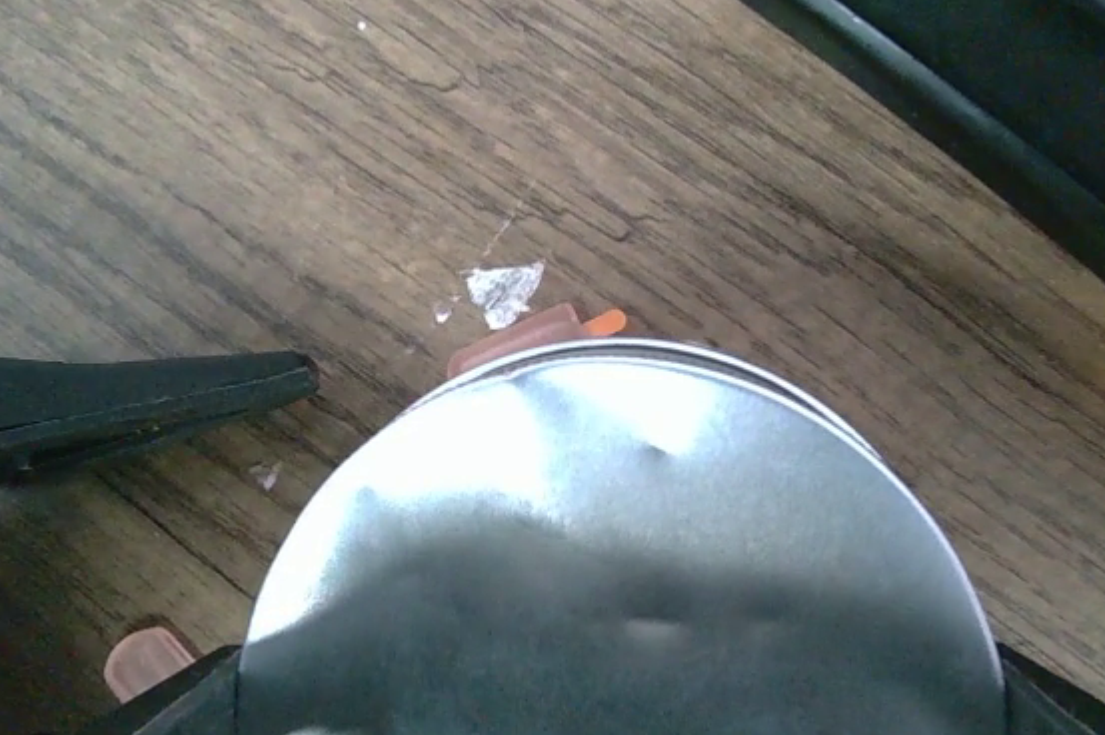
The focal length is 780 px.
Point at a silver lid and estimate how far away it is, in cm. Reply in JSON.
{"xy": [614, 626], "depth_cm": 7.9}
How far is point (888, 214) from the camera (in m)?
0.146
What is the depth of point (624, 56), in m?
0.149
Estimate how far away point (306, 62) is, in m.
0.154
